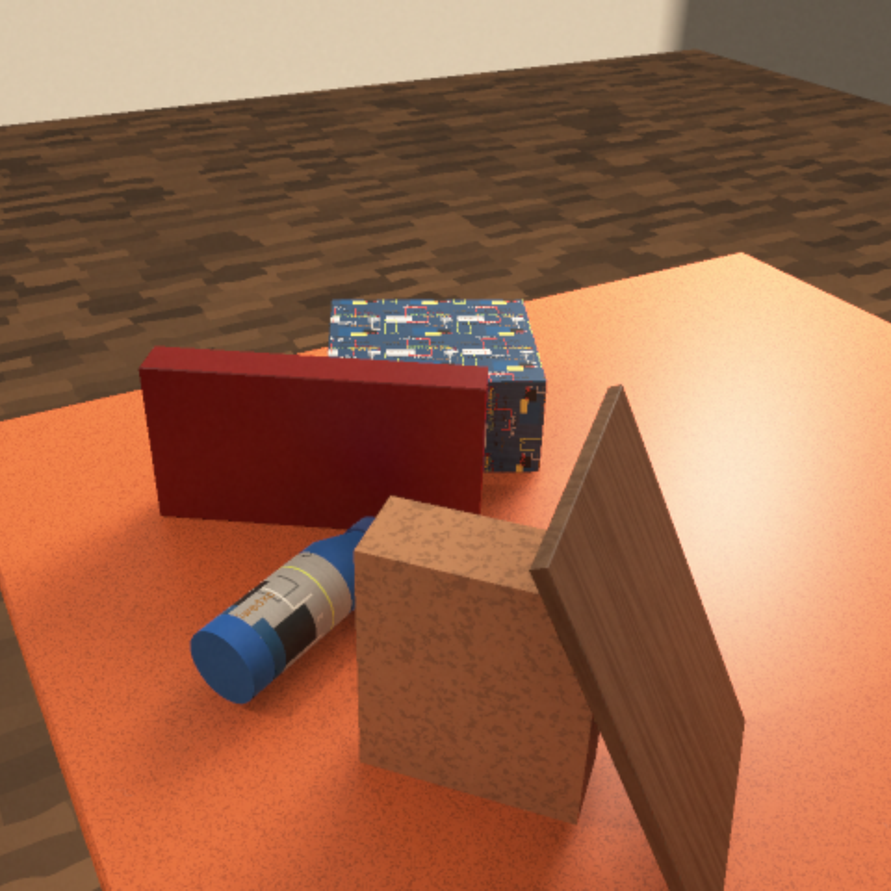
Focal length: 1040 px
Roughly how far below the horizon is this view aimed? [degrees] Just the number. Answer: 32
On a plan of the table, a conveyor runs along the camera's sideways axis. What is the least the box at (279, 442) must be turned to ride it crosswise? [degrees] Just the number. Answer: 86
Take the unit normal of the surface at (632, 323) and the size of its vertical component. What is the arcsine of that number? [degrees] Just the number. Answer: 90
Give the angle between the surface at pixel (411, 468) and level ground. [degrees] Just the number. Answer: 90
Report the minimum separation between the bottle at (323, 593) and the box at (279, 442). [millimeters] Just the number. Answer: 27
